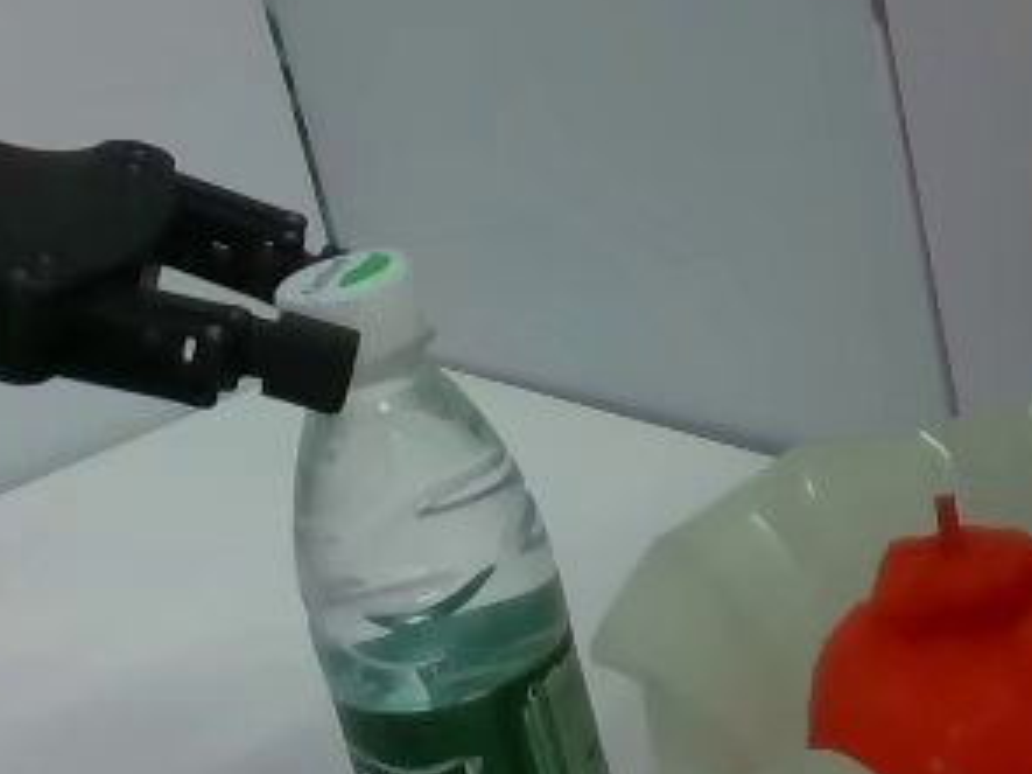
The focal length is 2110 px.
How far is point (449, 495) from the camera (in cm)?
47.6
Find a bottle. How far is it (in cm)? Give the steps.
Position in the image: (425, 562)
Endpoints: (319, 659), (562, 589)
Apparent span = √((562 − 319)² + (659 − 589)²) = 253 px
True span ≈ 5.8 cm
Depth = focal length × true span ÷ apparent span = 2110 × 5.8 ÷ 253 = 48.4 cm
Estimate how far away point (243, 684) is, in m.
0.710
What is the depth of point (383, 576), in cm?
47.6
